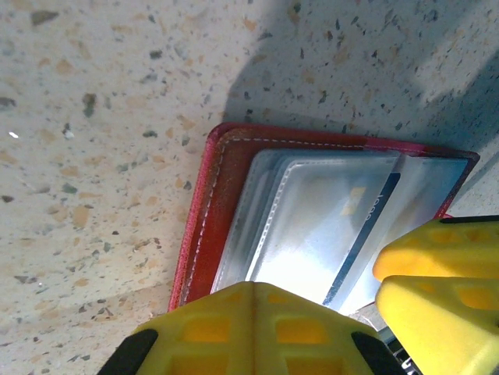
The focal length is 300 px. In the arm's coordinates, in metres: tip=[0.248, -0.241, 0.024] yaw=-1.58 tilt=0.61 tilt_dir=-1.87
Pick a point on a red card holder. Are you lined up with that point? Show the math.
Red card holder: pixel (201, 212)
Spot straight below the gripper: (242, 284)
Offset right in the picture ≈ -0.008 m
Offset up in the picture ≈ 0.032 m
Picture right, in the arm's axes = (cos(yaw), sin(yaw)) = (cos(-1.58), sin(-1.58)) = (-0.009, -1.000)
Picture up, in the arm's axes = (-sin(yaw), cos(yaw)) = (1.000, -0.009)
Move = offset right · picture right + offset up · picture up = -0.008 · (-0.009, -1.000) + 0.032 · (1.000, -0.009) = (0.032, 0.008) m
Goal = tip + move = (0.248, -0.241) + (0.032, 0.008) = (0.280, -0.233) m
Distance to move = √(0.032² + 0.008²) = 0.033 m
Lined up (within 0.02 m)? 0.033 ≥ 0.02, so no
